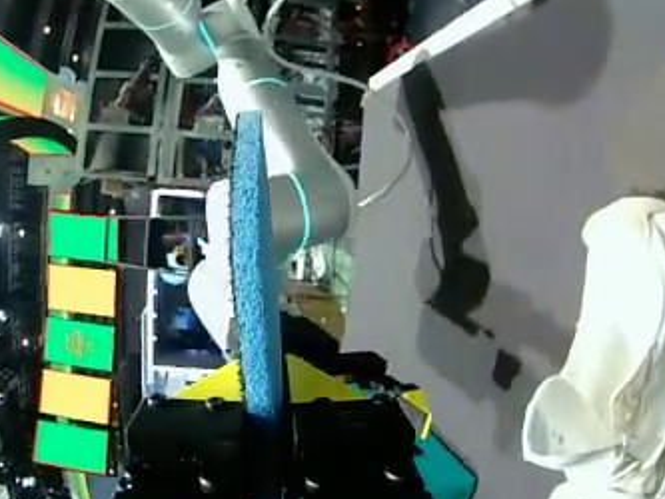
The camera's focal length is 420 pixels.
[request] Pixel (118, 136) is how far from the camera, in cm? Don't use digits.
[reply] one hundred ninety-nine centimetres
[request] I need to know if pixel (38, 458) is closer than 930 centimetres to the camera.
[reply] yes
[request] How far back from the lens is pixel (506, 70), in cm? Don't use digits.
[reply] forty-eight centimetres
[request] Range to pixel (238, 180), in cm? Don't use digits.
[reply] nine centimetres
